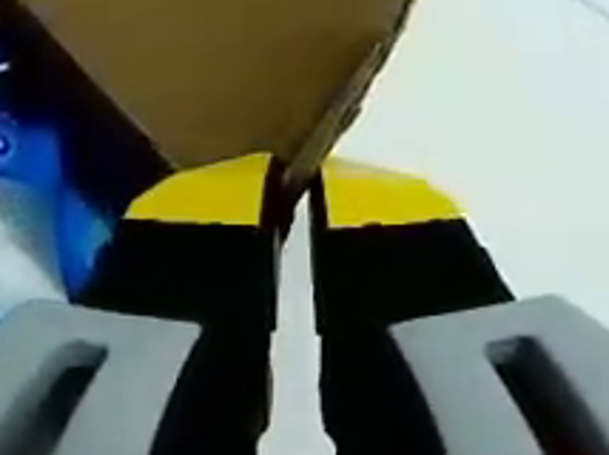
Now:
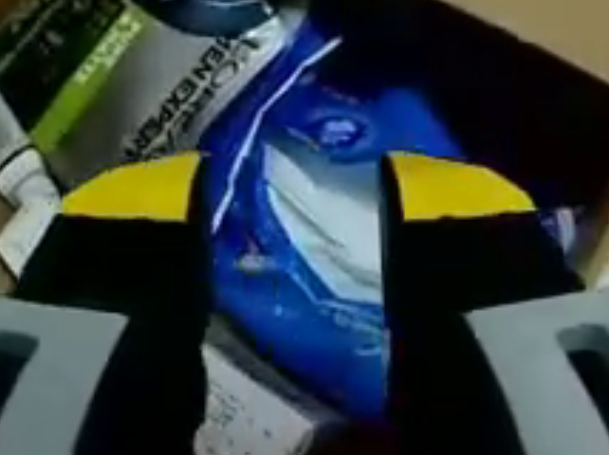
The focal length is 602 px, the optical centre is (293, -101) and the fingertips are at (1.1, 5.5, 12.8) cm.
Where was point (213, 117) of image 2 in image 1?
out of view
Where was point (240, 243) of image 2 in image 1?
out of view
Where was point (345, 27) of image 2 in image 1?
[14, 56]
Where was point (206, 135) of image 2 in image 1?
out of view
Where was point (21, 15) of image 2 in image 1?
out of view
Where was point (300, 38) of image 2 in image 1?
out of view
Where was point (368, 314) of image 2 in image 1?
out of view
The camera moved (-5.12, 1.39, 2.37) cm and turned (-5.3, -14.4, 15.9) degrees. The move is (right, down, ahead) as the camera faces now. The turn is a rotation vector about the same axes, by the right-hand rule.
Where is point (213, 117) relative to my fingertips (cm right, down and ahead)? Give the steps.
In image 1: out of view, so can't triangulate
Estimated depth ≈ 19.8 cm
Right of the camera ≈ -2.7 cm
Down from the camera ≈ 7.6 cm
Offset = (right, down, depth) - fingertips = (-2.7, 7.6, 19.8) - (1.1, 5.5, 12.8) = (-3.8, 2.1, 7.0) cm
If I closed now, would that point be between the fingertips? no
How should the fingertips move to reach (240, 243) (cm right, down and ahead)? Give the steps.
In image 1: out of view, so can't triangulate
Estimated depth ≈ 16.7 cm
Right of the camera ≈ -1.7 cm
Down from the camera ≈ 10.9 cm
Offset = (right, down, depth) - fingertips = (-1.7, 10.9, 16.7) - (1.1, 5.5, 12.8) = (-2.8, 5.4, 3.9) cm
If I closed now, would that point be between the fingertips? no
